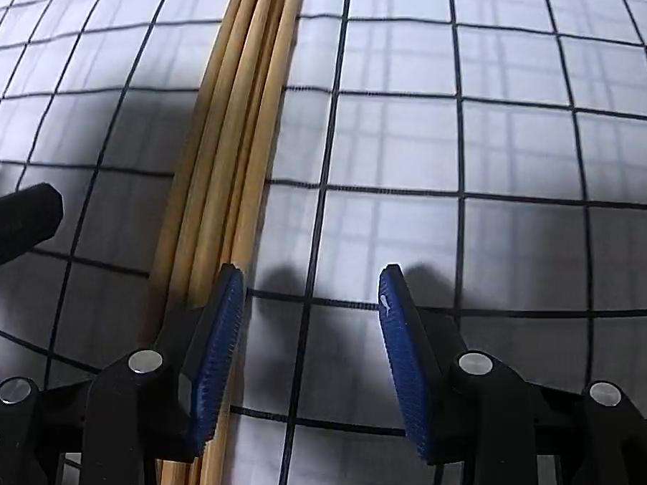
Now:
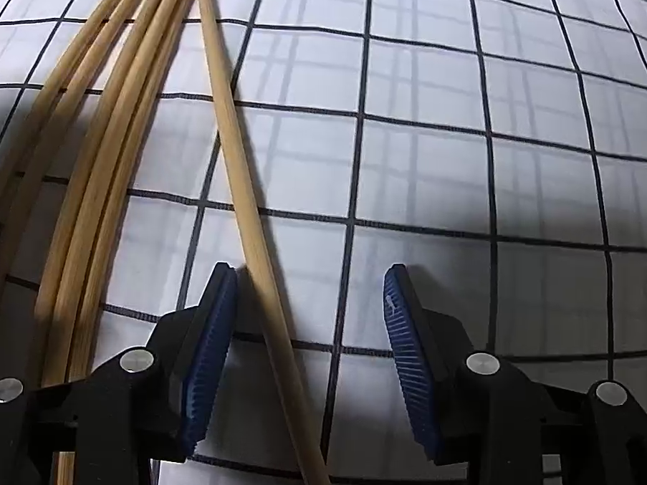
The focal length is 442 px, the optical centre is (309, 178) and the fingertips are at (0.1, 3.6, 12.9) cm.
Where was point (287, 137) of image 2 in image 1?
[395, 122]
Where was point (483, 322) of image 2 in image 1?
[581, 283]
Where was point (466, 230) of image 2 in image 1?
[563, 197]
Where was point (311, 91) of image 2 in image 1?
[411, 78]
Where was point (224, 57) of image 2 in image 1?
[324, 50]
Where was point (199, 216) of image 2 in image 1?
[321, 199]
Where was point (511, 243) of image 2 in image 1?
[601, 207]
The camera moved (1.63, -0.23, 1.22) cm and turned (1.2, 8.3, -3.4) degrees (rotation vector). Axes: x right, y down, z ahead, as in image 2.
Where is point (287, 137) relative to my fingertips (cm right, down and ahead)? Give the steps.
In image 1: (395, 122)
Lens distortion: small
Corrected for the turn = (395, 122) rotated by (-1.2, -8.3, 3.4) degrees = (333, 136)
Shift in x = 333 - 287 = 46 px
Pixels from centre = 333 - 309 = 24 px
Depth = (focal length * move right - pixels from centre * move ahead) / shift = (442 * 1.63 - 24 * 1.22) / 46 = (720.46 - 29.28) / 46 = 691.18 / 46 = 15.0 cm
Right of the camera = (x - centre x) * depth / focal length = (287 - 309) * 15.0 / 442 = -0.7 cm
Down from the camera = (y - centre y) * depth / focal length = (137 - 178) * 15.0 / 442 = -1.4 cm
Offset = (right, down, depth) - fingertips = (-0.7, -1.4, 15.0) - (0.1, 3.6, 12.9) = (-0.8, -5.0, 2.1) cm
Between the fingers? no
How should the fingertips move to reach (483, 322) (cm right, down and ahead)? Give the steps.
In image 1: (581, 283)
Lens distortion: too large to triangulate
Estimated depth ≈ 12.0 cm
Right of the camera ≈ 5.2 cm
Down from the camera ≈ 4.3 cm
Offset = (right, down, depth) - fingertips = (5.2, 4.3, 12.0) - (0.1, 3.6, 12.9) = (5.1, 0.7, -0.9) cm
Between the fingers? no
